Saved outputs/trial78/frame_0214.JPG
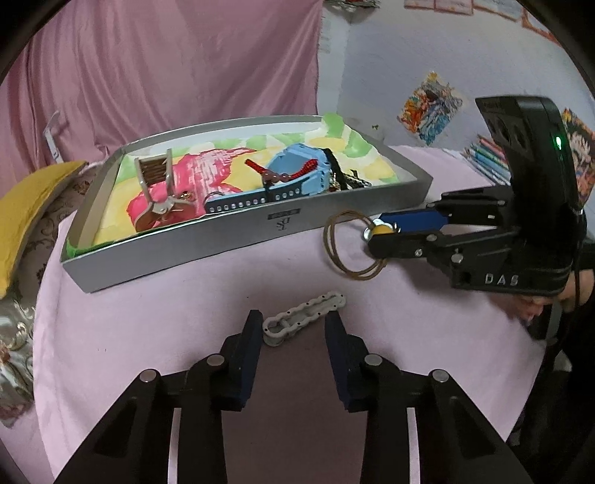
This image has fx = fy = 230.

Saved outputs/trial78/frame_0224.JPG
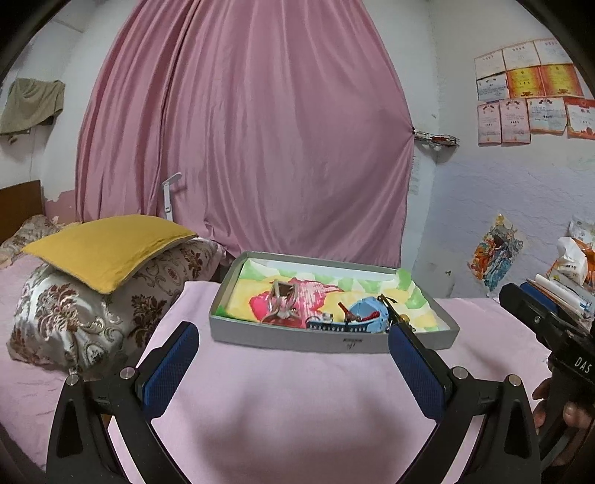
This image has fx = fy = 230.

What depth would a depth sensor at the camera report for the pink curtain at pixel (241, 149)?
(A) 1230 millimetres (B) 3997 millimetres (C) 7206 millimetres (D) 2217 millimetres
(A)
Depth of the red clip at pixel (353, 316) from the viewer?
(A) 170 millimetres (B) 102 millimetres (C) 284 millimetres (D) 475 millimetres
(C)
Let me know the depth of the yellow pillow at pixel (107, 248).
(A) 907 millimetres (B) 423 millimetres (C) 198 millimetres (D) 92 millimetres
(B)
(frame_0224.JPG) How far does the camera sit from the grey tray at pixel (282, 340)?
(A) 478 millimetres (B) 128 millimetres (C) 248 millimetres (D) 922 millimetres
(C)
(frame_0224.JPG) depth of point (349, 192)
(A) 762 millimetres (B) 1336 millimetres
(B)
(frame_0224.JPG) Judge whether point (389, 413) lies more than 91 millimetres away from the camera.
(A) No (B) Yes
(B)
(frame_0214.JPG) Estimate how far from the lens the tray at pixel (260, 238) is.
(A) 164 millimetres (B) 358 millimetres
(A)
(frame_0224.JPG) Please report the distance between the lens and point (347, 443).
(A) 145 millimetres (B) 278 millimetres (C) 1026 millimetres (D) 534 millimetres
(A)
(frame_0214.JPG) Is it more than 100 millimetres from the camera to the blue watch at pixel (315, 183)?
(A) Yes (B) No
(A)
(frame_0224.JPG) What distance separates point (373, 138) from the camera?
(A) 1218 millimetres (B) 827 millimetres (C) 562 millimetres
(A)
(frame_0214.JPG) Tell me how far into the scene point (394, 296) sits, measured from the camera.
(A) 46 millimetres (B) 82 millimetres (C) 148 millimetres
(C)
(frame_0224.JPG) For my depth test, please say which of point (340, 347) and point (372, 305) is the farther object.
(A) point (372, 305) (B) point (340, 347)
(A)
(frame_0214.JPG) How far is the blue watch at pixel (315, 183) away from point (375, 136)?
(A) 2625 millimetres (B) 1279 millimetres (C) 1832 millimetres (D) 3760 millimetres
(B)
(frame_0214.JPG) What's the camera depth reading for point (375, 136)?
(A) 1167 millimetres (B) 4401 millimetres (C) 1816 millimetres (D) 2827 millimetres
(A)
